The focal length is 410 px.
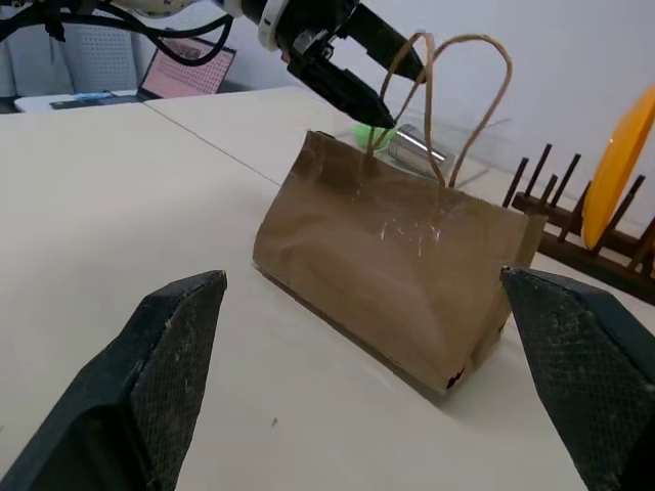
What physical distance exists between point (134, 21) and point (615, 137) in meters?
0.444

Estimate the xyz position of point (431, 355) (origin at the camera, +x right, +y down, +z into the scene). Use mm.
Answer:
(70, 70, 259)

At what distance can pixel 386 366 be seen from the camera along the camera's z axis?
29.4 centimetres

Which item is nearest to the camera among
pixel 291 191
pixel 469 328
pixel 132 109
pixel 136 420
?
pixel 136 420

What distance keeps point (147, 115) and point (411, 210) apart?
1.771 feet

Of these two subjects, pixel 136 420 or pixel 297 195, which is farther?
pixel 297 195

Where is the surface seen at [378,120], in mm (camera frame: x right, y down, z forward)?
(44, -98, 312)

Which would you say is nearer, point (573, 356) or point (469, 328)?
point (573, 356)

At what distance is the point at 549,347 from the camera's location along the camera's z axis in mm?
82

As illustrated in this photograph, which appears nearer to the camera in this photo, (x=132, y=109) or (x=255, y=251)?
(x=255, y=251)

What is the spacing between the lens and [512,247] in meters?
0.247

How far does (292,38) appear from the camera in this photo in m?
0.294

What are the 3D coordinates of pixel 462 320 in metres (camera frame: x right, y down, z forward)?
(0.088, 0.047, 0.254)

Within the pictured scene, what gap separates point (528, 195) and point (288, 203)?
394 millimetres

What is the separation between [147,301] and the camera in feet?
0.252

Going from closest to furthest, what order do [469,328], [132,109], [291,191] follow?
[469,328] → [291,191] → [132,109]

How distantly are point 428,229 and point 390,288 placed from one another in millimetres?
48

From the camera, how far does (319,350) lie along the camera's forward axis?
11.71 inches

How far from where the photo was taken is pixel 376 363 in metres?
0.295

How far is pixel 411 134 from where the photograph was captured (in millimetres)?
610

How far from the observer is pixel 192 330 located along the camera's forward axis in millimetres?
80

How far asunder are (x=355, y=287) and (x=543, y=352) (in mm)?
210

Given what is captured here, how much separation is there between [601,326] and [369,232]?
0.233 meters
